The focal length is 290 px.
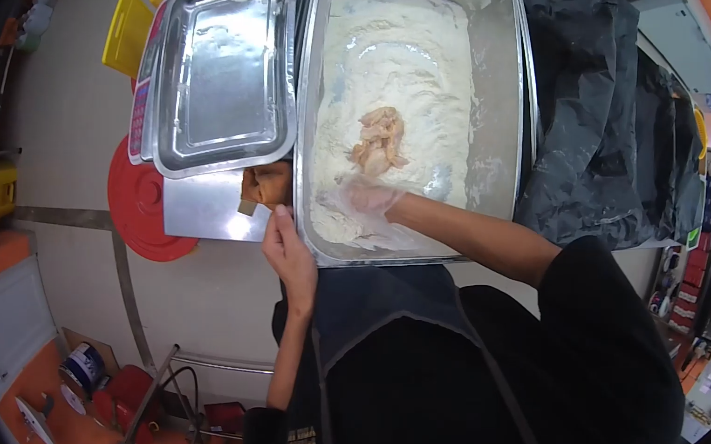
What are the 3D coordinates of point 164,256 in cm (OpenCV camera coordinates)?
(-74.6, 12.7, 93.0)

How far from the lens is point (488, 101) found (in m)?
0.425

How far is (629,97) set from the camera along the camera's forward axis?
361 millimetres

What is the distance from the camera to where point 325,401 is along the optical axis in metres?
0.207

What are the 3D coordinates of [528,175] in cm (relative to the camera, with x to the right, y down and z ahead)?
(25.9, -7.2, 37.4)

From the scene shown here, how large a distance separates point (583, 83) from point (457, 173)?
29.3 cm

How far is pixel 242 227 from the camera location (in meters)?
0.493

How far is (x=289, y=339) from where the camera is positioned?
0.344 meters

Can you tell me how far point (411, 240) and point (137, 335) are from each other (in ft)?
6.216

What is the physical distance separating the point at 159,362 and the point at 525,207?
2042mm

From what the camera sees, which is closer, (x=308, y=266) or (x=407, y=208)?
(x=308, y=266)

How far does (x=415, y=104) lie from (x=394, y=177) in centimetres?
14.0

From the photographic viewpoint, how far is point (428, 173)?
19.97 inches

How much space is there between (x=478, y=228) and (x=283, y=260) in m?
0.242

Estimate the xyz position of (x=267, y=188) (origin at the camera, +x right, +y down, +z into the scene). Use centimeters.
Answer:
(-11.4, -4.3, 35.9)

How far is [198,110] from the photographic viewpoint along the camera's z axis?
339 mm

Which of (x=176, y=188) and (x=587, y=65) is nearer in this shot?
(x=587, y=65)

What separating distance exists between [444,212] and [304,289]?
19.9 cm

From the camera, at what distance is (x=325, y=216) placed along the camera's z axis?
427 millimetres

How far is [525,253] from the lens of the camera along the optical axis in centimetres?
31.1
